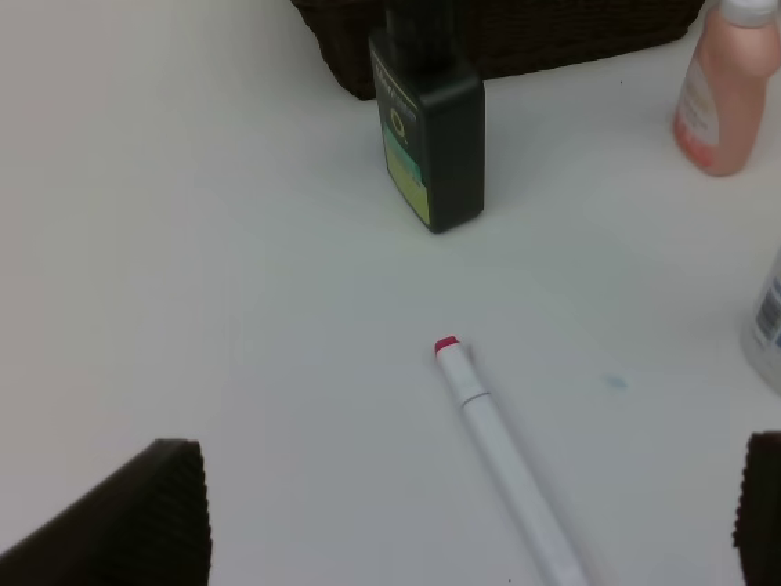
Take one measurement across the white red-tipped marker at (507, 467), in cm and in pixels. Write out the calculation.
Actual size ≈ 1.7 cm
Opposite edges: (493, 475), (525, 459)
Apparent size = √((525 − 493)² + (475 − 459)²) = 36 px
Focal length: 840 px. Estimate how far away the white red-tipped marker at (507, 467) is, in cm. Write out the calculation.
Distance from the camera = focal length × actual size / apparent size = 840 × 1.7 / 36 = 39.7 cm
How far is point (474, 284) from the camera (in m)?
0.459
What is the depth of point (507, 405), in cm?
41.6
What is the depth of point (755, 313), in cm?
40.6
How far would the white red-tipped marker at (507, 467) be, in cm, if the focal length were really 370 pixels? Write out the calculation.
Distance from the camera = focal length × actual size / apparent size = 370 × 1.7 / 36 = 17.5 cm
